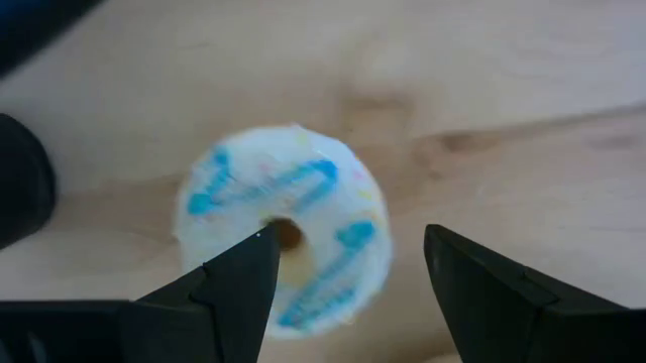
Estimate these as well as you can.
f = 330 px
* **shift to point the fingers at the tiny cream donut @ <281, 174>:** 1 inch left; 1 inch up
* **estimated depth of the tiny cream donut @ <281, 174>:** 4 inches
